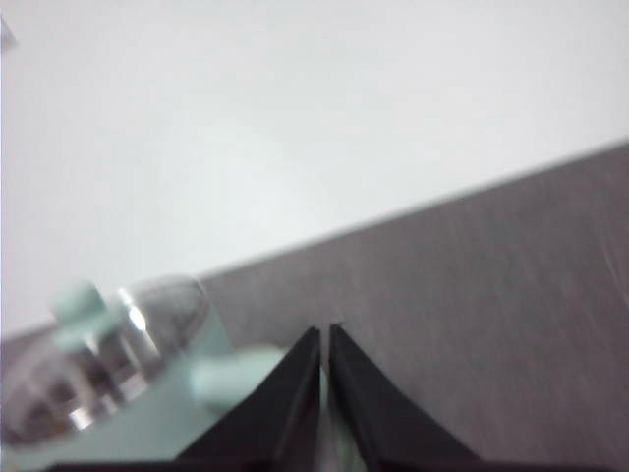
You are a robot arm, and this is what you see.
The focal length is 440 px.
remaining end effector advance to the lid near [129, 335] (cm) = 17.4
left/right shift for the lid near [129, 335] (cm) = 14.2 left
